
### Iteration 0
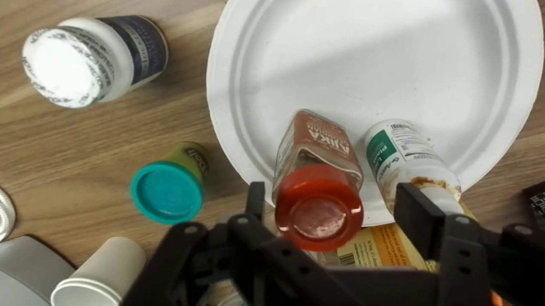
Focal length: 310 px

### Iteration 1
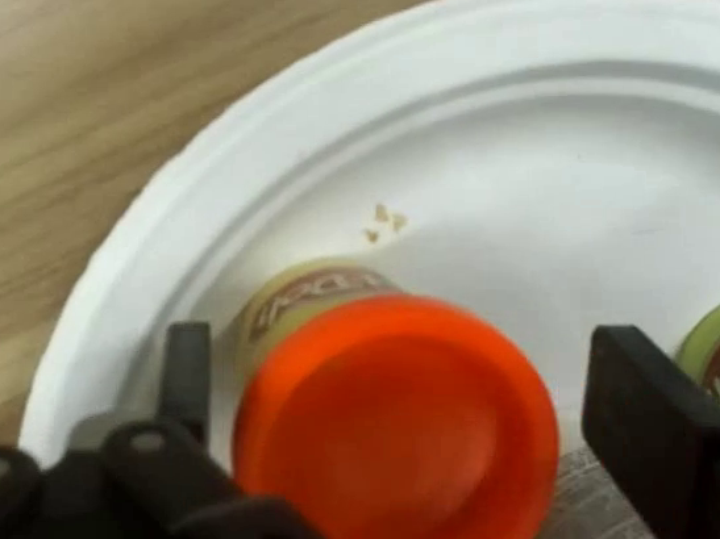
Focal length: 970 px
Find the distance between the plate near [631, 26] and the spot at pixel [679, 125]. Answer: About 1.1 inches apart.
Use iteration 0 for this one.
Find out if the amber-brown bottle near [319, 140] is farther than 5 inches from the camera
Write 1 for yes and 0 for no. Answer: 1
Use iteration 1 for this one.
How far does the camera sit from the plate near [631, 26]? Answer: That's 7.0 inches.
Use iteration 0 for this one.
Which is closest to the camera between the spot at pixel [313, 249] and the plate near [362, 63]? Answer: The spot at pixel [313, 249] is closest.
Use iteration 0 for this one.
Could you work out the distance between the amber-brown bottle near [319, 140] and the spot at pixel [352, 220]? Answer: It's about 2.3 inches.
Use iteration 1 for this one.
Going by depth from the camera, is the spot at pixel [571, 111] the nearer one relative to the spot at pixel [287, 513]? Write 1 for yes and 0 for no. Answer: 0
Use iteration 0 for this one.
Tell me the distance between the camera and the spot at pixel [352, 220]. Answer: The spot at pixel [352, 220] sits about 6.1 inches away.
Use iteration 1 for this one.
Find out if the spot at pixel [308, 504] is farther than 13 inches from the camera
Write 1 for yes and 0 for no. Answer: 0
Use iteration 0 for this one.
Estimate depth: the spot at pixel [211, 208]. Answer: The depth is 11.4 inches.
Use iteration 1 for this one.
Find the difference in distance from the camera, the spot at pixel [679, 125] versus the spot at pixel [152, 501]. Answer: 3.5 inches.
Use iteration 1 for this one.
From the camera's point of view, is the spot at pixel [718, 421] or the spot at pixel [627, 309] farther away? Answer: It's the spot at pixel [627, 309].
